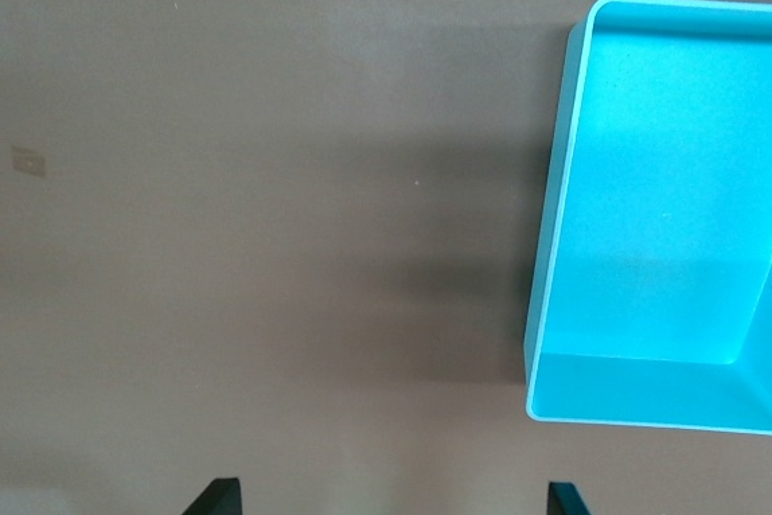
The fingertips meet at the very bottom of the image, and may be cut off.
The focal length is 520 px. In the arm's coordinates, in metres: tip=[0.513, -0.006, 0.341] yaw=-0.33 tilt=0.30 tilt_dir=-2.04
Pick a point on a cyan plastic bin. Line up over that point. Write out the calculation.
Cyan plastic bin: pixel (697, 284)
Spot straight below the gripper: (432, 219)
Gap right in the picture: about 0.254 m
Gap up in the picture: about -0.064 m
Picture right, in the arm's axes = (cos(yaw), sin(yaw)) = (cos(-0.33), sin(-0.33)) = (0.946, -0.324)
Picture up, in the arm's axes = (-sin(yaw), cos(yaw)) = (0.324, 0.946)
Move = gap right * picture right + gap up * picture up = 0.254 * (0.946, -0.324) + (-0.064) * (0.324, 0.946) = (0.220, -0.143) m
Goal = tip + move = (0.513, -0.006) + (0.220, -0.143) = (0.733, -0.149) m
Distance to move = sqrt(0.220^2 + (-0.143)^2) = 0.262 m
Lined up already (within 0.02 m)? 0.262 >= 0.02, so no
